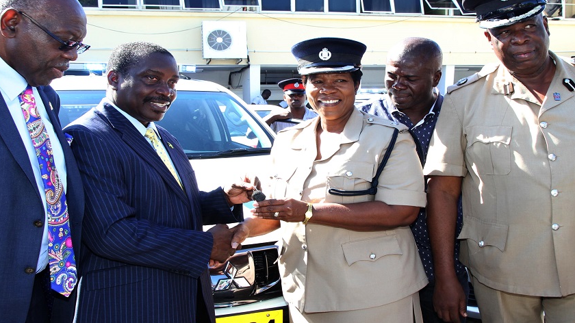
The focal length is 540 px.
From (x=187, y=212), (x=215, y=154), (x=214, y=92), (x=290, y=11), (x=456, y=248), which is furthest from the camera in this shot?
(x=290, y=11)

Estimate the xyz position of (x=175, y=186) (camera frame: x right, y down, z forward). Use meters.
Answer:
(-0.42, 0.09, 2.06)

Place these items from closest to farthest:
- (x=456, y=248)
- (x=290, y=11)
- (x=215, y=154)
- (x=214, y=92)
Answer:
(x=456, y=248)
(x=215, y=154)
(x=214, y=92)
(x=290, y=11)

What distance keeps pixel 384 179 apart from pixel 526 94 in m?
0.73

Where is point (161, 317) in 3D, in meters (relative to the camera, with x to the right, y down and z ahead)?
(-0.44, 0.55, 1.94)

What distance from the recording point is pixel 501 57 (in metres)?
2.26

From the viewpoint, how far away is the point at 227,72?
58.0ft

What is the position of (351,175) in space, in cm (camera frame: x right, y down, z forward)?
(26, 6, 216)

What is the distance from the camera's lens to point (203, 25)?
15603 mm

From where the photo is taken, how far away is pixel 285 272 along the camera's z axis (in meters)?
2.32

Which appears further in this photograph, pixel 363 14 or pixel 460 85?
pixel 363 14

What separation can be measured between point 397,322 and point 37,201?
54.0 inches

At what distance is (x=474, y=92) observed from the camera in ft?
7.96

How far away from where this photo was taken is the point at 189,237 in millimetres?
1942

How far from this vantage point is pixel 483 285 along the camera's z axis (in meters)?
2.38

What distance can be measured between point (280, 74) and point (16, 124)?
55.3 feet

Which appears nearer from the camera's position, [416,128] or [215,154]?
[416,128]

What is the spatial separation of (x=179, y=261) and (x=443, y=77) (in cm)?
1717

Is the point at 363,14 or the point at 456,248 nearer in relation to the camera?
the point at 456,248

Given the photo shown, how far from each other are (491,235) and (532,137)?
453 millimetres

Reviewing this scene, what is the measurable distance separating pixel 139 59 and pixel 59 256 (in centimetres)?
79

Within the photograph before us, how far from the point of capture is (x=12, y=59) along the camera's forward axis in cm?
177

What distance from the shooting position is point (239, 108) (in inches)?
167
